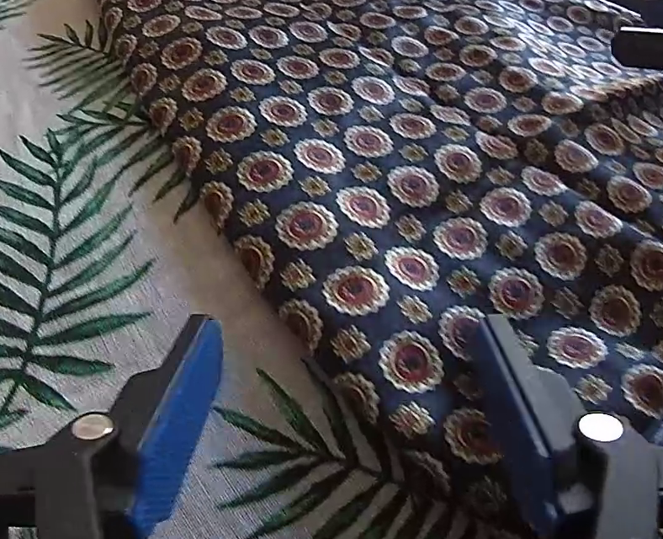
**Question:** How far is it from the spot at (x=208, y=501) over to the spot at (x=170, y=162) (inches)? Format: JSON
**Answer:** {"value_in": 4.1}

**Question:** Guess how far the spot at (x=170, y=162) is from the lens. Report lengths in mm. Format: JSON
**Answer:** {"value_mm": 158}

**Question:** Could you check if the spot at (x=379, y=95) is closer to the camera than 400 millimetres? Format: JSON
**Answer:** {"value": true}

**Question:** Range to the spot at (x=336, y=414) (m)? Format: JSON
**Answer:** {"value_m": 0.117}

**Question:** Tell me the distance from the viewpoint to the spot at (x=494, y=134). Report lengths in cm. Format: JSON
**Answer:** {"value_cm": 16.7}

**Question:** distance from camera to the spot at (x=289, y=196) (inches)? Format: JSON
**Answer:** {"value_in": 5.5}

